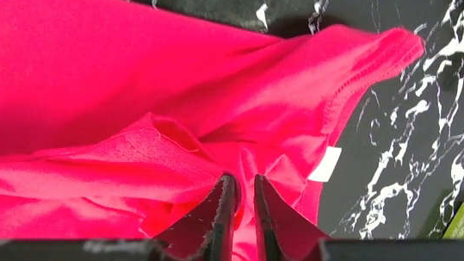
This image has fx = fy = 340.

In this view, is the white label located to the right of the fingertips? Yes.
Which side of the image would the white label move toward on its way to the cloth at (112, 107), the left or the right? left
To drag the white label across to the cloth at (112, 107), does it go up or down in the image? up
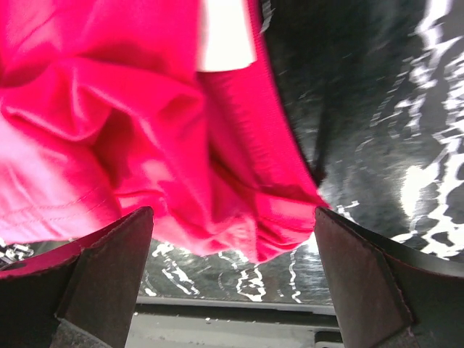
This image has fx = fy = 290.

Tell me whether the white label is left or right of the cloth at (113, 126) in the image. right
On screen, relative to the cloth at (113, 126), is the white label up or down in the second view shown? up
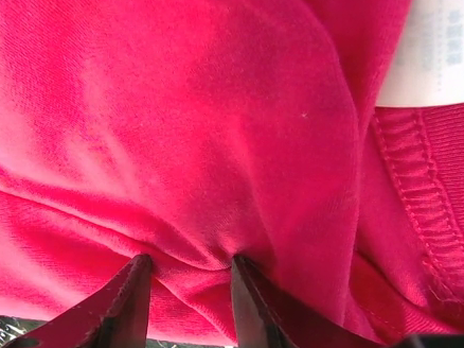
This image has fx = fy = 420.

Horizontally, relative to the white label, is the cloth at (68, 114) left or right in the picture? left
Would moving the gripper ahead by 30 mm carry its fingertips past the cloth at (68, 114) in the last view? Yes.
